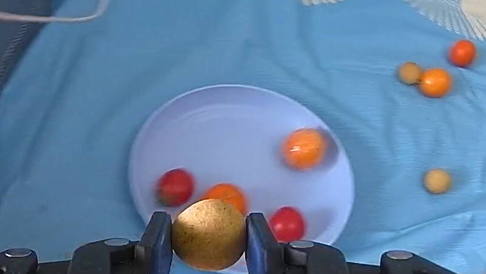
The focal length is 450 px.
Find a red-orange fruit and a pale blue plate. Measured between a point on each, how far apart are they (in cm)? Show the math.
Red-orange fruit: at (461, 52), depth ≈ 51.5 cm
Pale blue plate: at (212, 128), depth ≈ 42.1 cm
Gap in the image plane ≈ 33.7 cm
Depth gap = 51.5 - 42.1 = 9.4 cm
Distance = √(gap in the image plane² + depth gap²) = √(33.7² + 9.4²) = 35.0 cm
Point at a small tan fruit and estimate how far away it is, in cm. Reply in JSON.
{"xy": [408, 71], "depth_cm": 49.3}
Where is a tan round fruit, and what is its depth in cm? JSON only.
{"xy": [207, 238], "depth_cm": 13.0}
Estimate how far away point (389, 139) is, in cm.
44.5
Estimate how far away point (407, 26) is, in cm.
56.9
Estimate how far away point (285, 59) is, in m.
0.50
